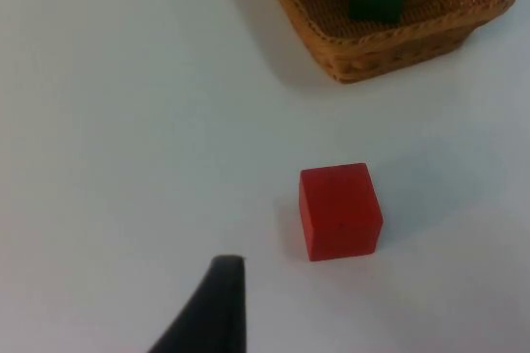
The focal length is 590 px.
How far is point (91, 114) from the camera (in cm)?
53.2
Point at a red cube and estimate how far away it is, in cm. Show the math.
Pixel: (339, 207)
Edge pixels: (335, 166), (346, 257)
Apparent size = sqrt((346 - 335)^2 + (257 - 166)^2) = 92 px
Real size: about 6.7 cm
Depth = focal length * real size / apparent size = 590 * 6.7 / 92 = 43.0 cm
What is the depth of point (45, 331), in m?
0.41
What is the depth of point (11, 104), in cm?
54.1
